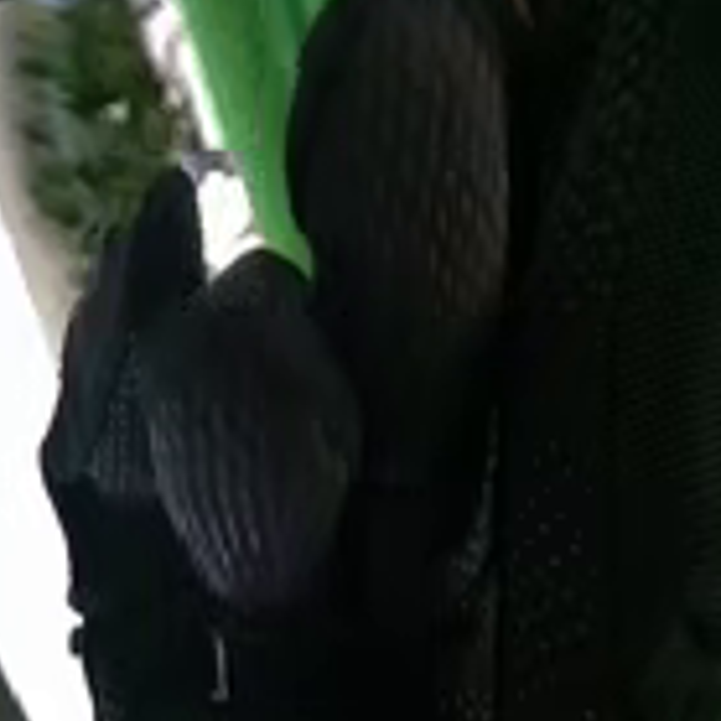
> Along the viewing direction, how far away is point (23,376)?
296.6 centimetres.
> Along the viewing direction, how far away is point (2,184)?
289.6 centimetres.
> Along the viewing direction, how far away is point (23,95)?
294.9 centimetres.
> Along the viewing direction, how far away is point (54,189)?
301.9 centimetres.
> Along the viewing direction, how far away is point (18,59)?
293.2 centimetres.
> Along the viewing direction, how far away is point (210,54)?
136.0 centimetres.
